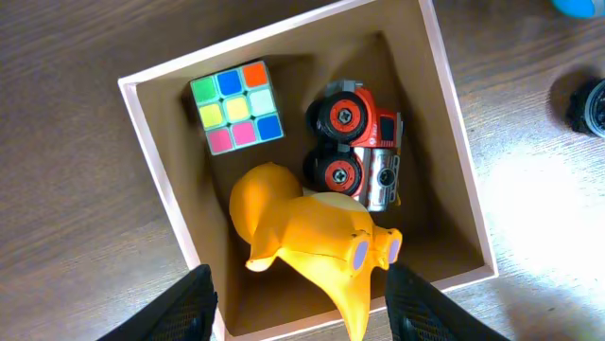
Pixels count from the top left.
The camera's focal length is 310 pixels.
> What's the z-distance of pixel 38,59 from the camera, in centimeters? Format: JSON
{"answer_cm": 28.0}
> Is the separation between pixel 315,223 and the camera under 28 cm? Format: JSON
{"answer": true}
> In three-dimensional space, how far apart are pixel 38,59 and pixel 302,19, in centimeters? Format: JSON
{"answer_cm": 26.7}
